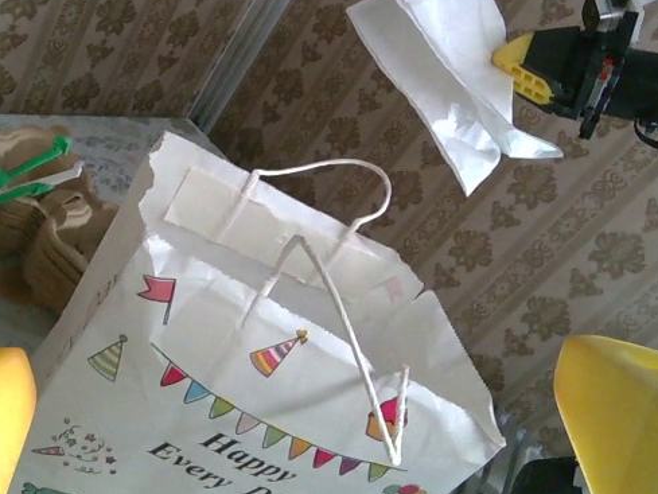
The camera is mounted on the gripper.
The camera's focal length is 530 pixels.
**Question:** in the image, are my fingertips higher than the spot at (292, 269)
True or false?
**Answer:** false

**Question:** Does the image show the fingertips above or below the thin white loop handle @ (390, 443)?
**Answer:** above

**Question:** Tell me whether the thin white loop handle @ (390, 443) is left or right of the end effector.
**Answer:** right

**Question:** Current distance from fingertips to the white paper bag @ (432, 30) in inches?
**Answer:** 15.3

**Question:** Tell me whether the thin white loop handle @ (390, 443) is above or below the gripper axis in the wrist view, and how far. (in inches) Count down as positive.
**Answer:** 6.2

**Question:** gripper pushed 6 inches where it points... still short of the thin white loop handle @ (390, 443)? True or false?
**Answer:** false

